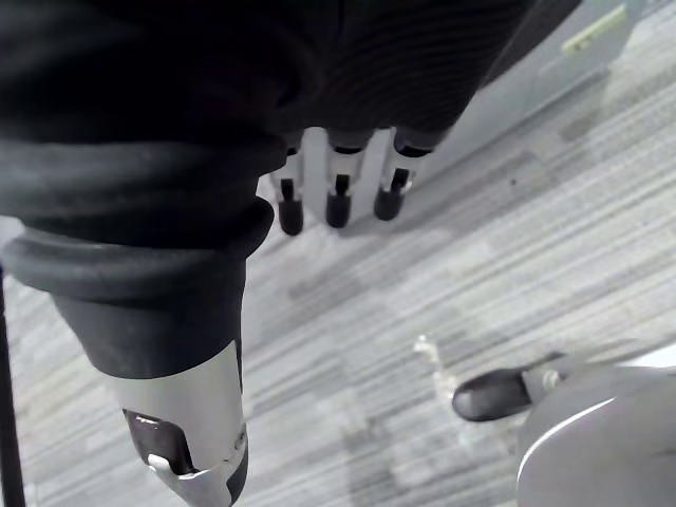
Which has the lower depth value, pixel (371, 295) or pixel (164, 380)? Format: JSON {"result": "pixel (164, 380)"}
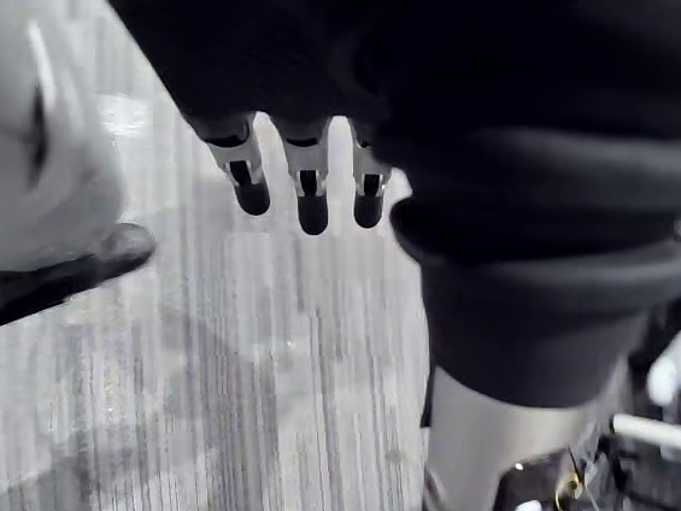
Which has the lower depth value, pixel (576, 406) or pixel (33, 80)? Format: JSON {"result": "pixel (576, 406)"}
